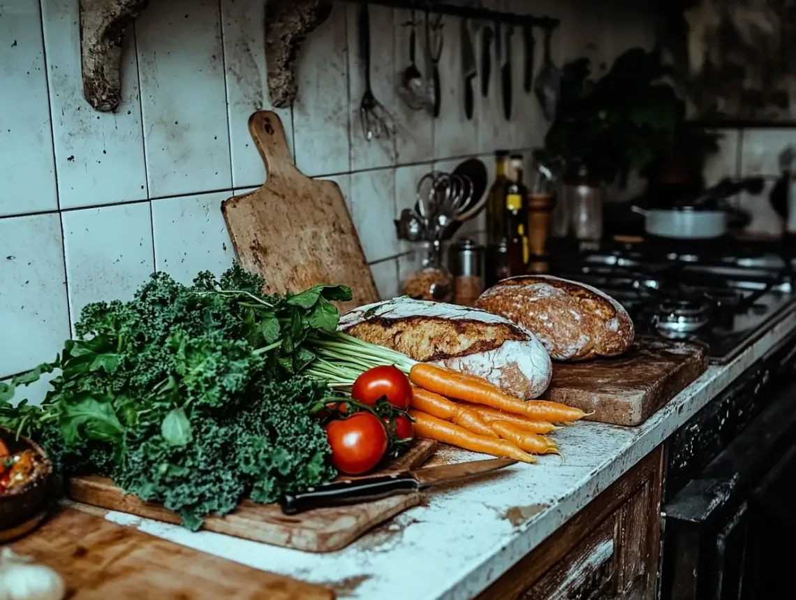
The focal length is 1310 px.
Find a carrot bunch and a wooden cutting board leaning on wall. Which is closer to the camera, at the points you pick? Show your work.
Carrot bunch: pixel (450, 401), depth: about 155.4 cm
Wooden cutting board leaning on wall: pixel (296, 225), depth: about 185.4 cm
Compare the depths: 155.4 < 185.4
Answer: carrot bunch
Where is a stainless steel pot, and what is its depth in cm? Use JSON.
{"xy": [699, 211], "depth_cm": 245.5}
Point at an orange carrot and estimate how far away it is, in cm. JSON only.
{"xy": [487, 393], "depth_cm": 154.2}
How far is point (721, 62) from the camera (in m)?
2.97
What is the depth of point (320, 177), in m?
1.95
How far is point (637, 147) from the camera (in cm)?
254.0
